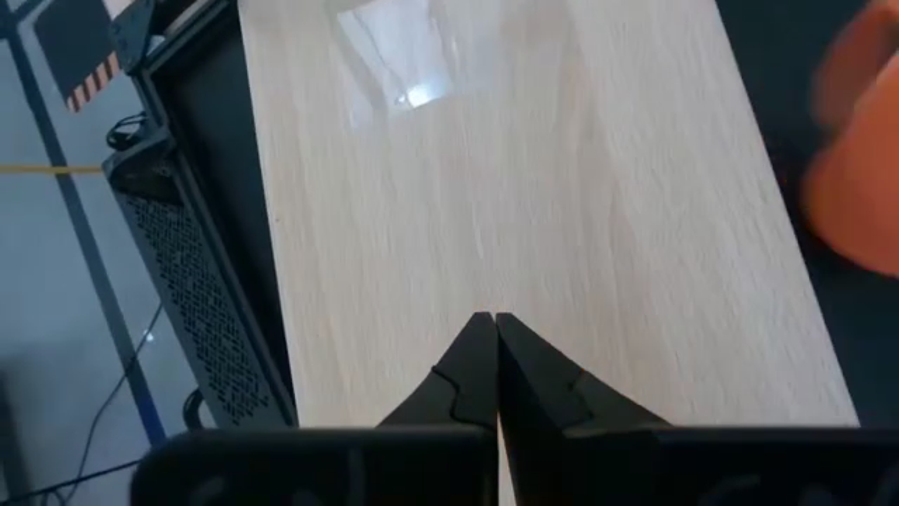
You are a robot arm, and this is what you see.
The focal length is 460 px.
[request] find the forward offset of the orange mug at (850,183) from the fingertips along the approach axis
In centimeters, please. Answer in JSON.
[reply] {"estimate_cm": 13.0}
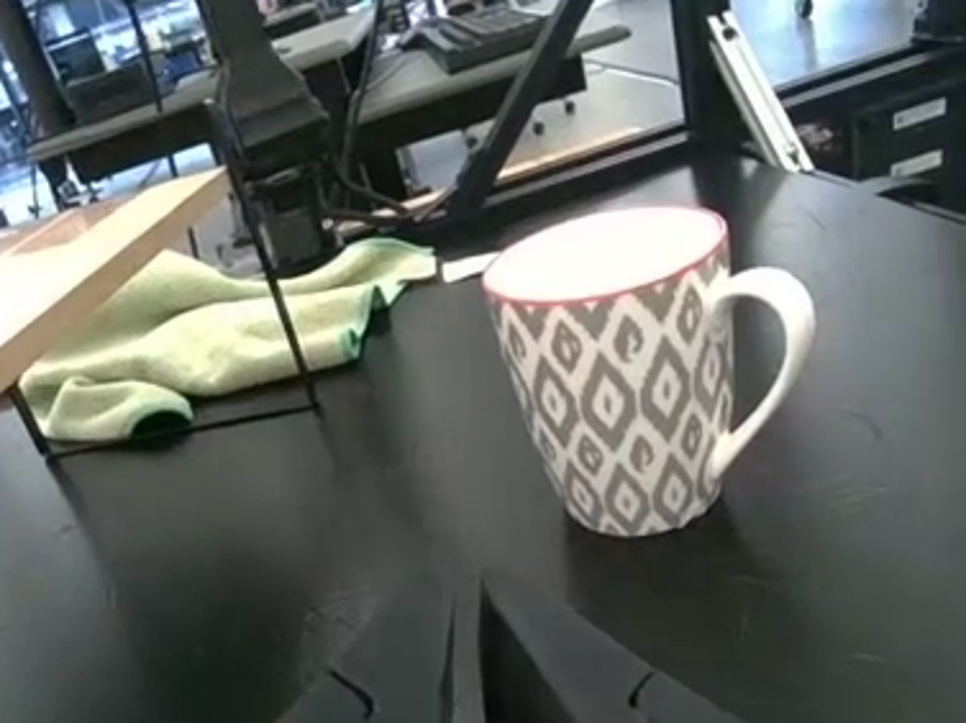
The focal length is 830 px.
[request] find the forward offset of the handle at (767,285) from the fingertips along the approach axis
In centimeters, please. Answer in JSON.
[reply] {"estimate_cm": 16.7}
